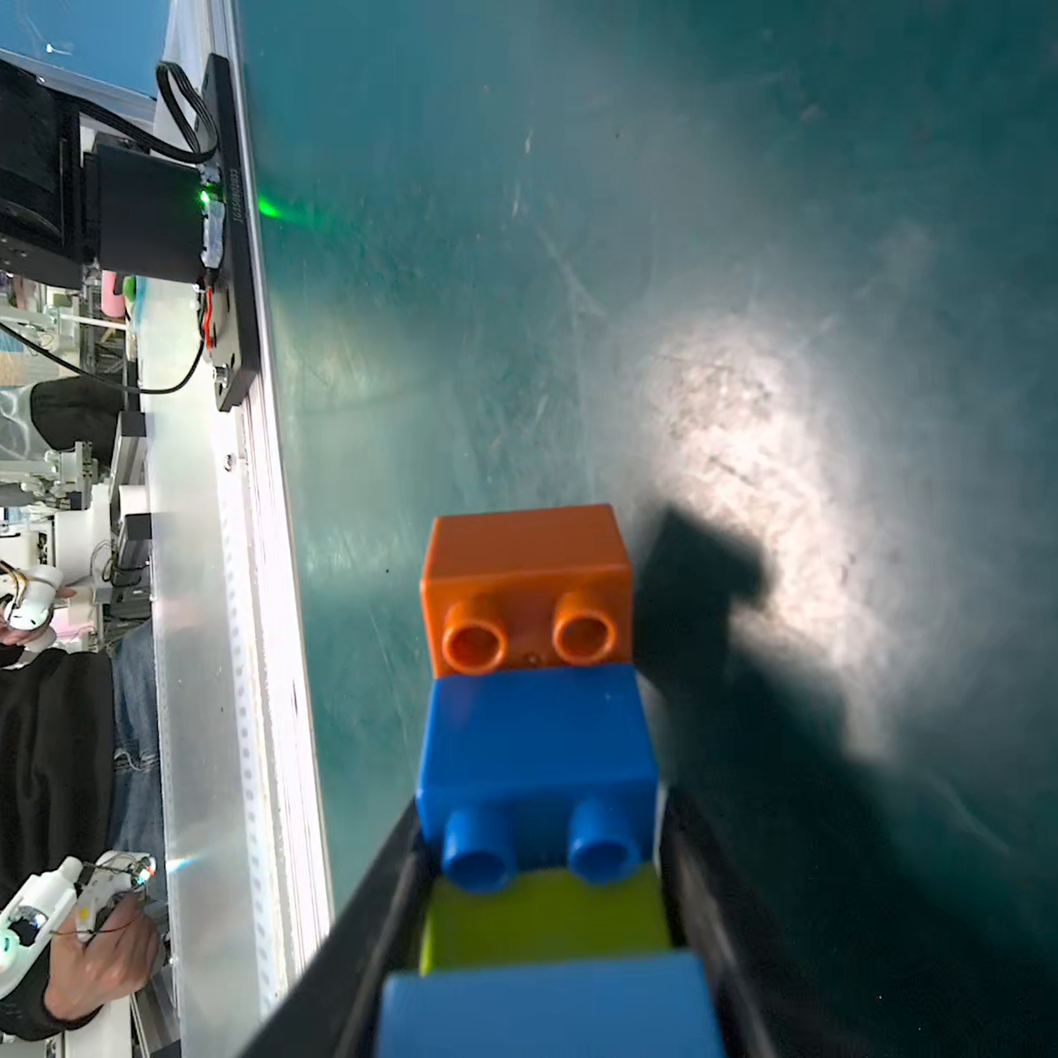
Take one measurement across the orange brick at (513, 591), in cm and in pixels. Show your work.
Actual size ≈ 3.1 cm
Edges: (421, 599), (630, 582)
Apparent size = √((630 − 421)² + (599 − 582)²) = 210 px
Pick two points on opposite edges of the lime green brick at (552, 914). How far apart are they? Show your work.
Actual size ≈ 2.9 cm
Edges: (424, 927), (662, 904)
Apparent size = √((662 − 424)² + (927 − 904)²) = 239 px
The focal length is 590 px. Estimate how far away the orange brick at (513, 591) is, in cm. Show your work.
Depth = focal length × actual size / apparent size = 590 × 3.1 / 210 = 8.7 cm
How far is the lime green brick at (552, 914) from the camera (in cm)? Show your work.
Depth = focal length × actual size / apparent size = 590 × 2.9 / 239 = 7.2 cm
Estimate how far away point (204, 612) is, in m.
0.468
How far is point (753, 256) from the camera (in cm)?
9.2
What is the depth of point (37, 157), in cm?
27.9
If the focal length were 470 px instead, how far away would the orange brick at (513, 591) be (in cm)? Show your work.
Depth = focal length × actual size / apparent size = 470 × 3.1 / 210 = 6.9 cm
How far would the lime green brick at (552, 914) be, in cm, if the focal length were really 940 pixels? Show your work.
Depth = focal length × actual size / apparent size = 940 × 2.9 / 239 = 11.4 cm
